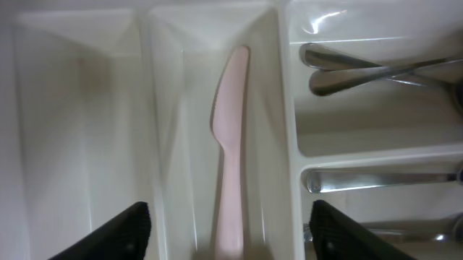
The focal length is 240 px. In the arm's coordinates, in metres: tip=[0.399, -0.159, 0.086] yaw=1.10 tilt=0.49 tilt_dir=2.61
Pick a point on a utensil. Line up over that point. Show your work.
Utensil: pixel (227, 118)
Going straight down, the gripper lands at: (227, 177)
Gap right in the picture ~ 0.000 m
Gap up in the picture ~ 0.047 m
Picture right, in the arm's axes = (cos(yaw), sin(yaw)) = (cos(1.10), sin(1.10)) = (0.454, 0.891)
Picture up, in the arm's axes = (-sin(yaw), cos(yaw)) = (-0.891, 0.454)
Move = gap right * picture right + gap up * picture up = 0.000 * (0.454, 0.891) + 0.047 * (-0.891, 0.454) = (-0.042, 0.021) m
New position = tip + move = (0.399, -0.159) + (-0.042, 0.021) = (0.357, -0.138) m
Distance to move = sqrt((-0.042)**2 + 0.021**2) = 0.047 m
Lined up before the move (within 0.02 m)? 0.047 >= 0.02, so no
